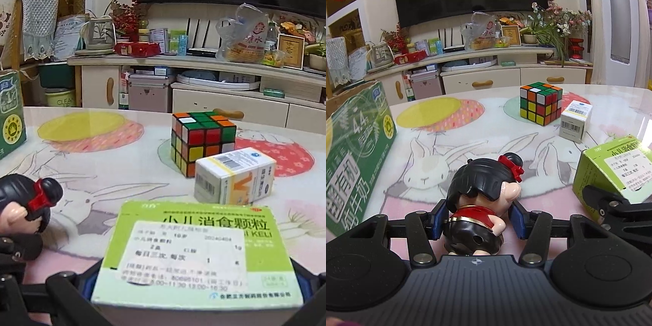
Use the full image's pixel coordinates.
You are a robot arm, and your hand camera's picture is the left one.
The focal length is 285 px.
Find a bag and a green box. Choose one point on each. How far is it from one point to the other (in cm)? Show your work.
Bag: at (244, 35), depth ~ 104.6 cm
Green box: at (196, 253), depth ~ 10.7 cm
Gap across the image ~ 70.6 cm
Depth gap = 104.6 - 10.7 = 93.9 cm
Distance = sqrt(gap across the image**2 + depth gap**2) = sqrt(70.6**2 + 93.9**2) = 117.5 cm
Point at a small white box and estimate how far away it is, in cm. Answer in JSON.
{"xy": [234, 175], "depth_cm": 20.8}
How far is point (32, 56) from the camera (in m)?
1.18
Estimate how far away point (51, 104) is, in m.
1.39
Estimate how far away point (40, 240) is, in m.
0.16
